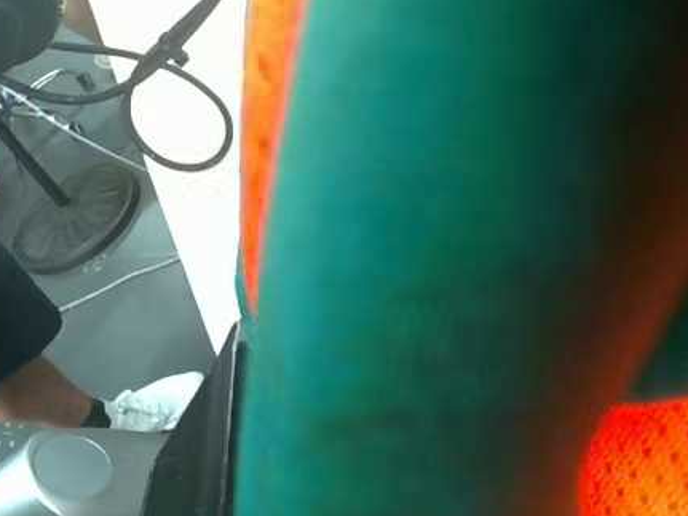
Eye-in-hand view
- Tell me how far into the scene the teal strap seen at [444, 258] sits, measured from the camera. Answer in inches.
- About 2.5 inches
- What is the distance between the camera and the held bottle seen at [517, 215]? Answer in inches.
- No held bottle in this image
